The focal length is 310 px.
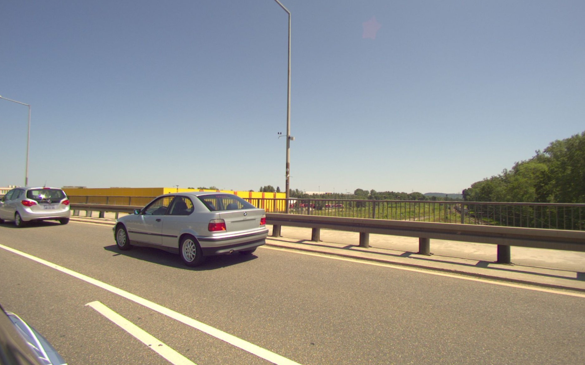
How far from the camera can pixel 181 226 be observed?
587cm

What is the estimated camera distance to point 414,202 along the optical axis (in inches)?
361

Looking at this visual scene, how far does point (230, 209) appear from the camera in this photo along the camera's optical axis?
17.7 feet

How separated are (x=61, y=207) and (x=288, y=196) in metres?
9.00

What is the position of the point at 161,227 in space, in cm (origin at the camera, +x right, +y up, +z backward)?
(-266, -88, -630)

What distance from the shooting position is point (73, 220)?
1276 cm

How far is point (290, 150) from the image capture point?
12.7m

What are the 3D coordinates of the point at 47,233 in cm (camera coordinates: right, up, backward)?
(-838, -169, -1053)

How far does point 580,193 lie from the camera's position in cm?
6662

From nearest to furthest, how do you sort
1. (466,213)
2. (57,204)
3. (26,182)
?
(466,213)
(57,204)
(26,182)

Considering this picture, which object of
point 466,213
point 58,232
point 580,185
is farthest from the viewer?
point 580,185

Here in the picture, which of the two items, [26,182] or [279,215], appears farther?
[26,182]

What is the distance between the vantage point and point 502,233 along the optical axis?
545 centimetres

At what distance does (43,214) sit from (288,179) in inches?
368

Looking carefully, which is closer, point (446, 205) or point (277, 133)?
point (446, 205)

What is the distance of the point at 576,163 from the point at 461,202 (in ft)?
258

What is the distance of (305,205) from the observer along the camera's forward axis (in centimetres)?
1152

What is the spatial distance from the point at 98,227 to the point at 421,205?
1172 cm

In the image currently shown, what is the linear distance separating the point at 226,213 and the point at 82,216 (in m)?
15.3

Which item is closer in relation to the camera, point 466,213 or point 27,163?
point 466,213

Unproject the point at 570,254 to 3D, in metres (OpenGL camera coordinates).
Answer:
(5.46, -1.38, -6.30)

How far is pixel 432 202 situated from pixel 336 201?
3.05m

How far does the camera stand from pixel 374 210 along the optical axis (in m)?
9.91
